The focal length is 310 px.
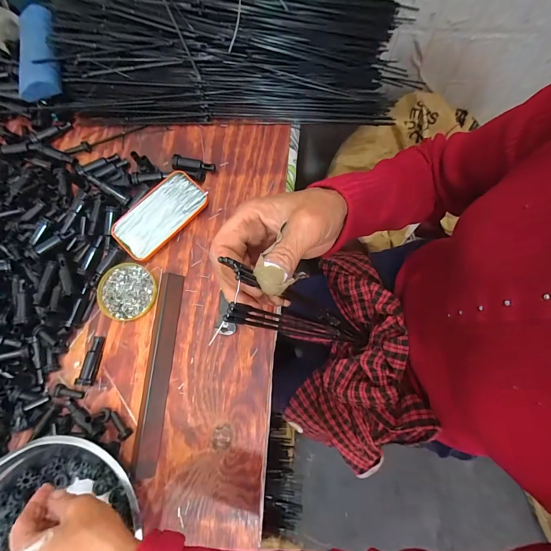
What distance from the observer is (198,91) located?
514 millimetres

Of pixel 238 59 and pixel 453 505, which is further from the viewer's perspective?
pixel 453 505

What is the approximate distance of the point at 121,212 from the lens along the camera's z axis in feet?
1.577

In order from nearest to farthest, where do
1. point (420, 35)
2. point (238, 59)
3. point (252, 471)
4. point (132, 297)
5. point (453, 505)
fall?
point (252, 471)
point (132, 297)
point (238, 59)
point (420, 35)
point (453, 505)

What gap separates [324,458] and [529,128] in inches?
44.56

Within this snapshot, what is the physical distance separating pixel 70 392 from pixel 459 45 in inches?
36.42

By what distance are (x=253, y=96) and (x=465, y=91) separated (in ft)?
1.706

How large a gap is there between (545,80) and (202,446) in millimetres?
991

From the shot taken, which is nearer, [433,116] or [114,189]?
[114,189]

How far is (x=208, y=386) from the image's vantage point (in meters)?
0.425

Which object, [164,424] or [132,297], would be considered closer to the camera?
[164,424]

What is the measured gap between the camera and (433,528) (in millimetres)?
1012

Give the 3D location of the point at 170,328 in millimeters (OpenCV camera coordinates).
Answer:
(-152, 76, 443)

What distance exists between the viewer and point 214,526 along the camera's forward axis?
385mm

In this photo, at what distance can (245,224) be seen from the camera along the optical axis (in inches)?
8.72

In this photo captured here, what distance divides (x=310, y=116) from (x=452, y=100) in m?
0.443

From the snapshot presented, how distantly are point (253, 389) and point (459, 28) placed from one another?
2.487 feet

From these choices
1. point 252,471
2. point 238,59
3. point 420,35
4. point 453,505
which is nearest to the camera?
point 252,471

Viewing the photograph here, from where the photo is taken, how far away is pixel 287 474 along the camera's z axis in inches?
41.03

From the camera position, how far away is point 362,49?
52.7 cm

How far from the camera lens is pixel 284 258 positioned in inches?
8.28

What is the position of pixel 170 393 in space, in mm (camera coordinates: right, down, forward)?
(-145, 163, 423)

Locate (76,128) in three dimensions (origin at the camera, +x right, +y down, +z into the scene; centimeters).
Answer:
(-34.7, -25.6, 53.6)
